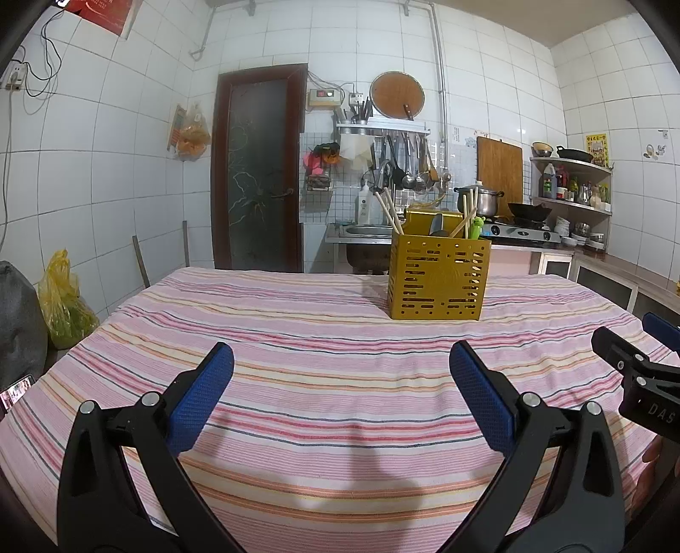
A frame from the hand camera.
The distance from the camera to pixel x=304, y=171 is 1592 mm.
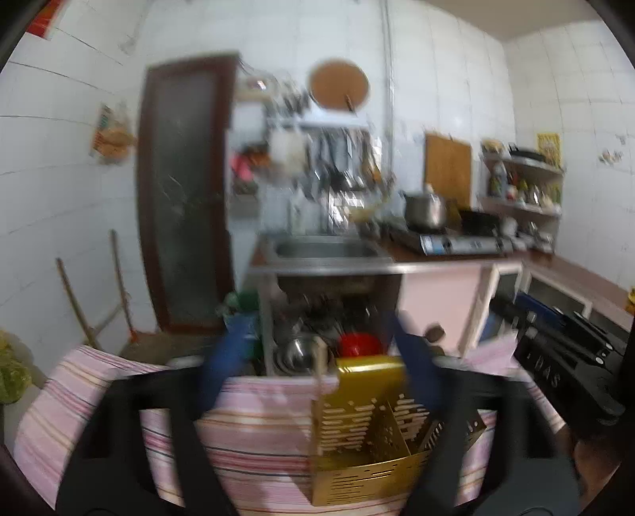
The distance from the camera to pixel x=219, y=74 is 1091 mm.
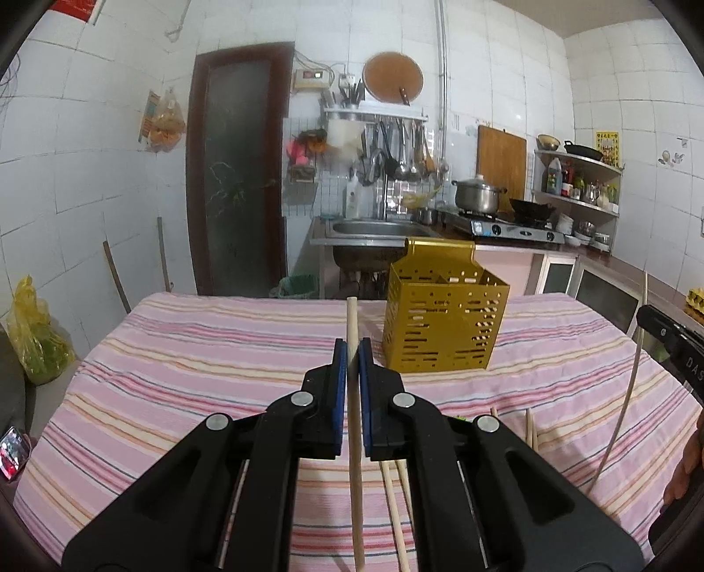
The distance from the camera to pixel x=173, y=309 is 441 mm.
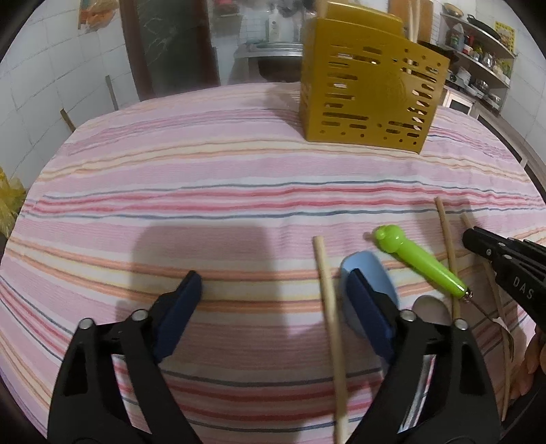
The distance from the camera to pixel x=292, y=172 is 175 mm.
